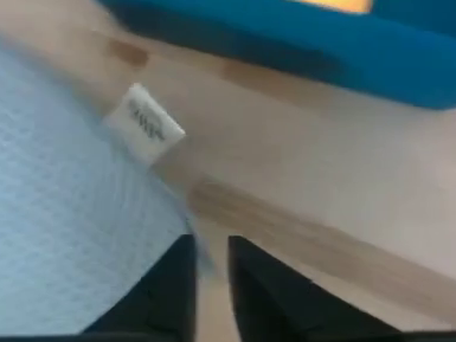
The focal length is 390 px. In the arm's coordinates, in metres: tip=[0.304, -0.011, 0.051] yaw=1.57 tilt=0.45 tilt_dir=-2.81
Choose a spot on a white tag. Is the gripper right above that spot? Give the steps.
White tag: at (145, 123)
Where the gripper would land: (229, 238)
Offset right in the picture ~ -0.039 m
Offset up in the picture ~ 0.053 m
Picture right, in the arm's axes = (cos(yaw), sin(yaw)) = (cos(1.57), sin(1.57)) = (0.001, 1.000)
Picture up, in the arm's axes = (-sin(yaw), cos(yaw)) = (-1.000, 0.001)
Move = offset right * picture right + offset up * picture up = -0.039 * (0.001, 1.000) + 0.053 * (-1.000, 0.001) = (-0.053, -0.039) m
Goal = tip + move = (0.304, -0.011) + (-0.053, -0.039) = (0.251, -0.050) m
Length of the move = sqrt((-0.053)**2 + (-0.039)**2) = 0.066 m
Lined up (within 0.02 m)? 0.066 >= 0.02, so no
